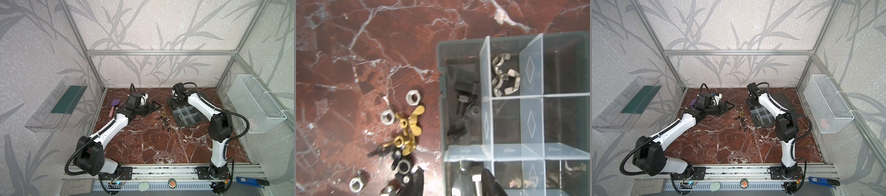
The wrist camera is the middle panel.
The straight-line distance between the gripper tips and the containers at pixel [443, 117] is 8.7 centimeters.
